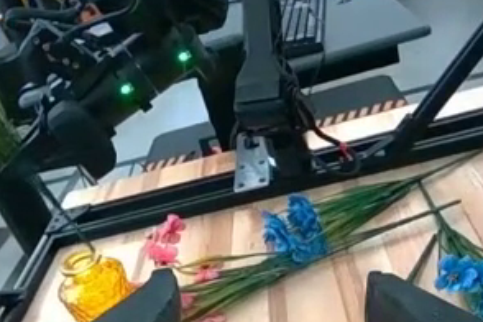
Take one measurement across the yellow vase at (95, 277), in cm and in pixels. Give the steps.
Actual span ≈ 6.9 cm
Edges: (61, 302), (118, 261)
Apparent span = √((118 − 61)² + (302 − 261)²) = 70 px
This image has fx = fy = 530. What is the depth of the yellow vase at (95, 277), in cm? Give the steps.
Depth = focal length × actual span ÷ apparent span = 530 × 6.9 ÷ 70 = 52.2 cm
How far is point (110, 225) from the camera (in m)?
0.772
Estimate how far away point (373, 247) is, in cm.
58.1
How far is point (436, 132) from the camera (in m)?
0.718
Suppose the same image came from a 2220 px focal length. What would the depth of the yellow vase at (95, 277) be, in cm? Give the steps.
Depth = focal length × actual span ÷ apparent span = 2220 × 6.9 ÷ 70 = 218.8 cm
